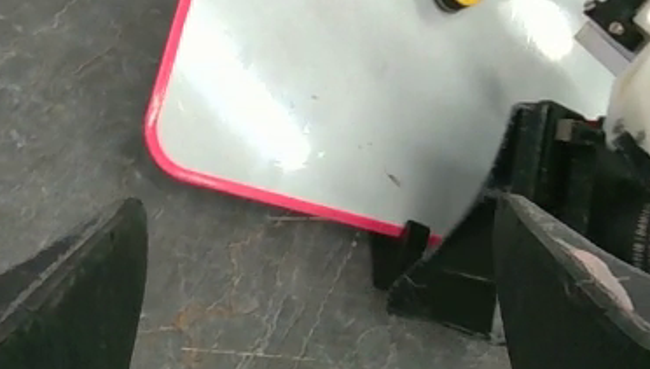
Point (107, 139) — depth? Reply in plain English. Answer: From the lens, point (107, 139) is about 0.384 m away.
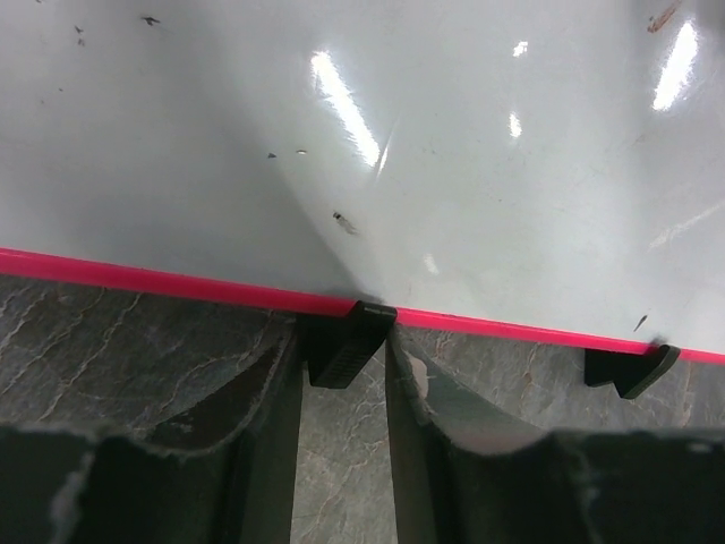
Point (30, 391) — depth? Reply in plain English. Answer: From the lens, point (30, 391) is about 0.118 m away.
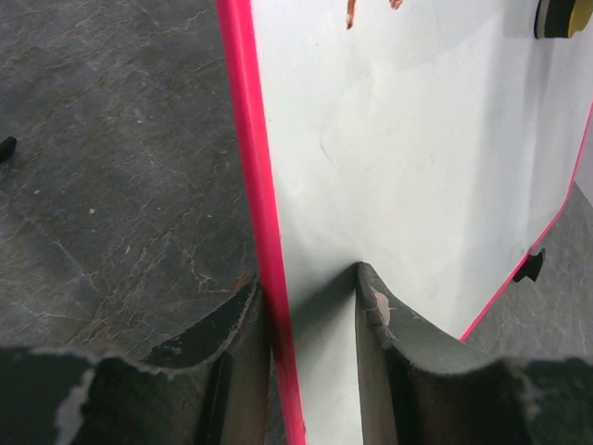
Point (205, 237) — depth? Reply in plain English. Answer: From the lens, point (205, 237) is about 0.240 m away.
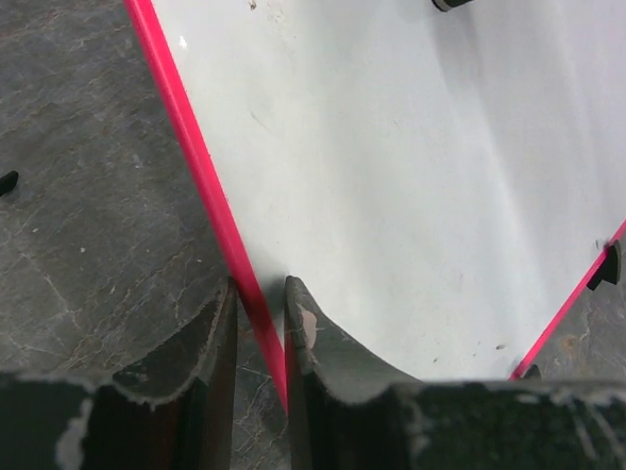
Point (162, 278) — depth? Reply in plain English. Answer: From the lens, point (162, 278) is about 0.244 m away.
